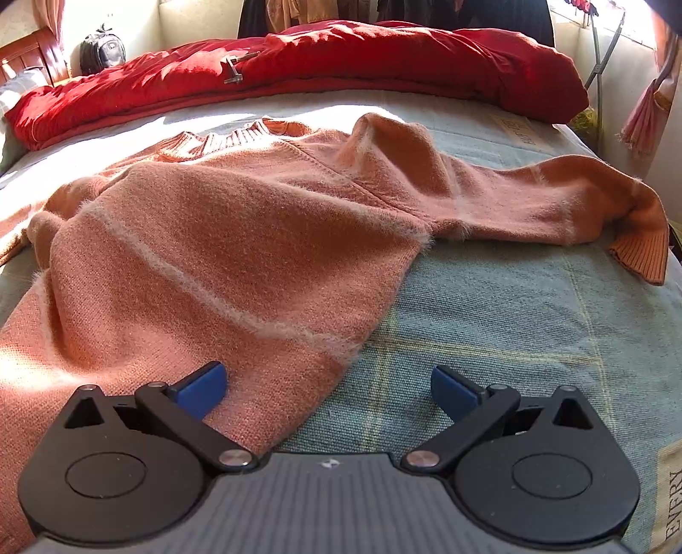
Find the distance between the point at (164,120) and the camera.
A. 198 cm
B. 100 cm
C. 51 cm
C. 51 cm
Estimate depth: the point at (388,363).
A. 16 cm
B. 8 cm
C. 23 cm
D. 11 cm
A. 16 cm
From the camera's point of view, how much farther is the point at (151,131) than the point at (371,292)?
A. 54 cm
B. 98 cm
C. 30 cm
C. 30 cm
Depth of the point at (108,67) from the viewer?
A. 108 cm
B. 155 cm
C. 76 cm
A. 108 cm
